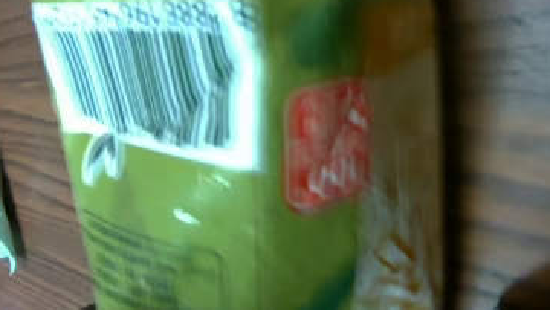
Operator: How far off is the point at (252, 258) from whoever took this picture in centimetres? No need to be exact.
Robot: around 6 cm
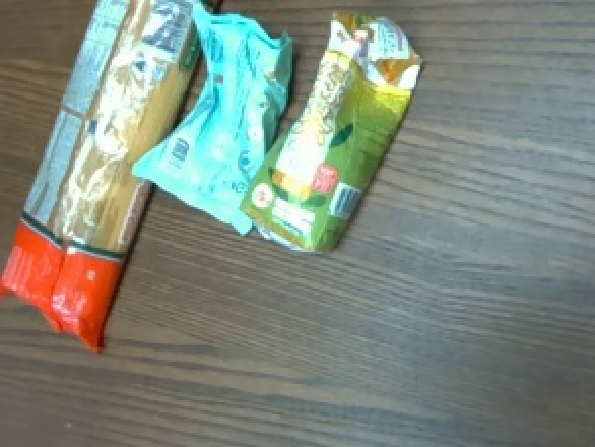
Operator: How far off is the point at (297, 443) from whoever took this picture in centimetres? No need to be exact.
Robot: around 41 cm
